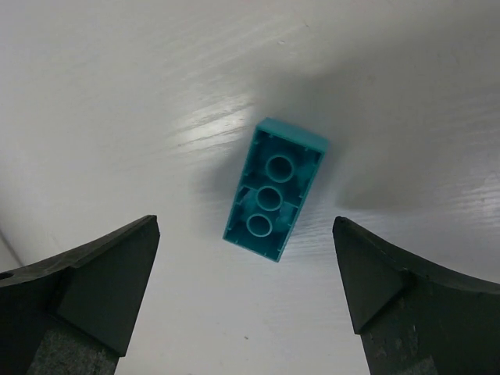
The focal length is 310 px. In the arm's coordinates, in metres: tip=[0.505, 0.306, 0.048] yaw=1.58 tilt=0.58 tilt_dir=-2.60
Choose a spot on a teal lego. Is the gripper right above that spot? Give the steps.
Teal lego: at (285, 155)
Spot straight below the gripper: (250, 216)
Gap right in the picture ≈ 0.017 m
Gap up in the picture ≈ 0.034 m
Picture right, in the arm's axes = (cos(yaw), sin(yaw)) = (cos(1.58), sin(1.58)) = (-0.009, 1.000)
Picture up, in the arm's axes = (-sin(yaw), cos(yaw)) = (-1.000, -0.009)
Move = gap right · picture right + gap up · picture up = 0.017 · (-0.009, 1.000) + 0.034 · (-1.000, -0.009) = (-0.034, 0.017) m
New position = tip + move = (0.505, 0.306) + (-0.034, 0.017) = (0.471, 0.323) m
Distance to move = √((-0.034)² + 0.017²) = 0.038 m
Lined up (within 0.02 m)? 0.038 ≥ 0.02, so no
